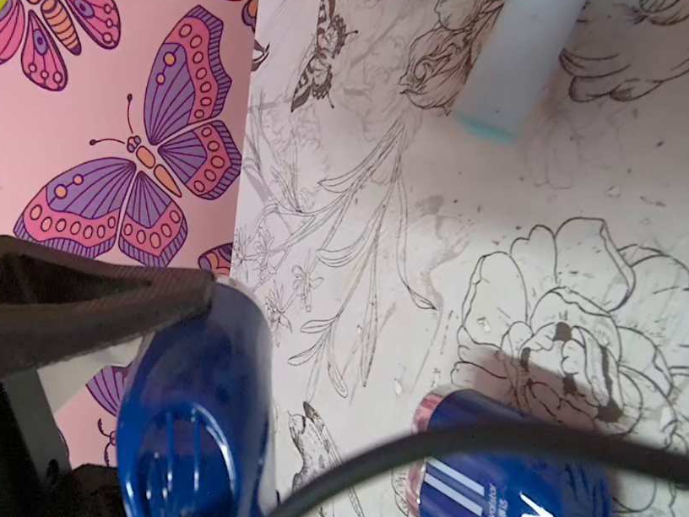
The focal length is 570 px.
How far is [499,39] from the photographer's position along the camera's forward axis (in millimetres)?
225

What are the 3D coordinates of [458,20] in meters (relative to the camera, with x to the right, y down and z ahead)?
(0.049, -0.104, 0.290)

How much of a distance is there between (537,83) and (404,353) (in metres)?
0.138

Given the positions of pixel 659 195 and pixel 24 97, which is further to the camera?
pixel 24 97

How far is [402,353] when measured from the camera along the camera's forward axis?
12.29 inches

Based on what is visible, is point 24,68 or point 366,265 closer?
point 366,265

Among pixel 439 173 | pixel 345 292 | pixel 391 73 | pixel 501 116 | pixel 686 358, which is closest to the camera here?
pixel 686 358

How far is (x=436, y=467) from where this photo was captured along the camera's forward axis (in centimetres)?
23.5

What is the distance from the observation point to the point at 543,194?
0.807 ft

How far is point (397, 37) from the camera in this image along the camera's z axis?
0.332 metres

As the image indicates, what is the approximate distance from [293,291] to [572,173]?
23.0cm

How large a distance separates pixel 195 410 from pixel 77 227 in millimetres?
517

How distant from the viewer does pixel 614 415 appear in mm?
217

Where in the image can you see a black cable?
[491, 435]

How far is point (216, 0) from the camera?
23.18 inches

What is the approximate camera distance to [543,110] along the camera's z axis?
0.813ft

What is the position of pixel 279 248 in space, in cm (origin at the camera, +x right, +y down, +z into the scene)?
(-5.5, -0.7, 45.3)

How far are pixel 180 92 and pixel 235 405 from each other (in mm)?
538
